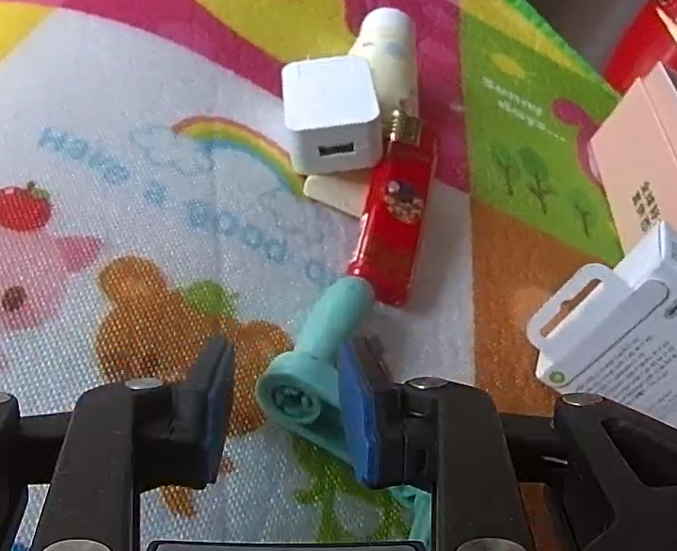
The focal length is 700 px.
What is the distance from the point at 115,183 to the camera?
208 millimetres

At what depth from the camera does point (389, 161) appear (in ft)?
0.843

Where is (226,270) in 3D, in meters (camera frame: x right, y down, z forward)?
(-0.033, -0.001, 0.208)

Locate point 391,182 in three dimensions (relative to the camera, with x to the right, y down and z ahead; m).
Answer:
(0.019, -0.033, 0.250)

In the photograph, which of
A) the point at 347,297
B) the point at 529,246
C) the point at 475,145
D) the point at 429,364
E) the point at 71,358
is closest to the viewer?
the point at 71,358

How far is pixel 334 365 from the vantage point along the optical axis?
187 millimetres

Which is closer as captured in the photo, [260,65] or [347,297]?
[347,297]

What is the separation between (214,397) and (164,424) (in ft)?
0.046

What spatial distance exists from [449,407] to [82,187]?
0.142 m

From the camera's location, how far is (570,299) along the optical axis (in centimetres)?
22.5

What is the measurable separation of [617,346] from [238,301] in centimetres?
12.5

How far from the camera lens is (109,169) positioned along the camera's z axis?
8.29 inches

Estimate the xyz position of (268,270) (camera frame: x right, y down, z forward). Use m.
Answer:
(-0.021, -0.001, 0.218)

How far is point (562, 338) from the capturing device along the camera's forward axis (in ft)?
0.768

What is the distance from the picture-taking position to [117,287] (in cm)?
18.4

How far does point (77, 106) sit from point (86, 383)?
0.347ft

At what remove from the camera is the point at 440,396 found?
10.6 centimetres

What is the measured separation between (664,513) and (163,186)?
0.596 ft

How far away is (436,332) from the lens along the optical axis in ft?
0.788

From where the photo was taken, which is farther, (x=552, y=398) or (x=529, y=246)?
(x=529, y=246)

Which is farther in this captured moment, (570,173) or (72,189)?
(570,173)

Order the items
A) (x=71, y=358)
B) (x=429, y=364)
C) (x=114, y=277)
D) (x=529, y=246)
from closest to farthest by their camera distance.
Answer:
1. (x=71, y=358)
2. (x=114, y=277)
3. (x=429, y=364)
4. (x=529, y=246)

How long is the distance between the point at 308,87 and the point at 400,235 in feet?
0.216
